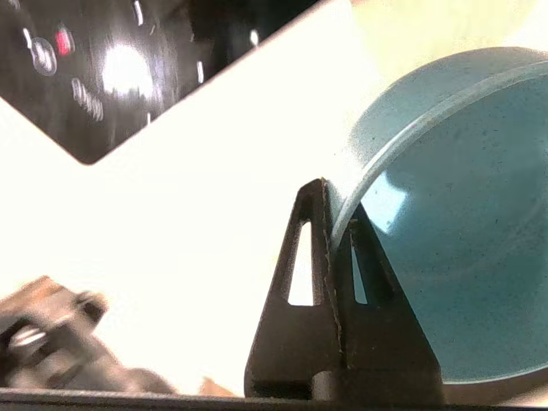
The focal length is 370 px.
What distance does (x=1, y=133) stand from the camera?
0.258 metres

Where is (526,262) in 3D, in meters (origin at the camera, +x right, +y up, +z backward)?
(0.111, -0.025, -0.158)

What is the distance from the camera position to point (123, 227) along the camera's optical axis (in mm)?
315

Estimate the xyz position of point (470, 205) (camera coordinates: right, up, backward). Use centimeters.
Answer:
(8.8, 0.0, -16.3)

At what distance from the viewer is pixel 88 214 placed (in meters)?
0.305

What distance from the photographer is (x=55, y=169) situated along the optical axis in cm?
27.8

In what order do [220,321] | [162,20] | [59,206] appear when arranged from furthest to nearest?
[220,321], [59,206], [162,20]

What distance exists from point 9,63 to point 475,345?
295 millimetres

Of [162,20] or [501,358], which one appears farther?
[162,20]

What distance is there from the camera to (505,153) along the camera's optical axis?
14.8cm

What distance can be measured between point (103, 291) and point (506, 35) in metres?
0.396

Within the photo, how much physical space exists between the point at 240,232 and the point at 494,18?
0.251 meters

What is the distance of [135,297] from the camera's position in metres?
0.364

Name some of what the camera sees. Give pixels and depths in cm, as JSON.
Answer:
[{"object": "light blue bowl", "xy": [492, 217], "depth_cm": 16.3}]

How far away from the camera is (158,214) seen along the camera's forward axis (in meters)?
0.311

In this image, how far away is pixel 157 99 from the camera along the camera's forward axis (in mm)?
254

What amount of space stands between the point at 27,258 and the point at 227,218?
175mm

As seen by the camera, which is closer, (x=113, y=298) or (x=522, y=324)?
(x=522, y=324)
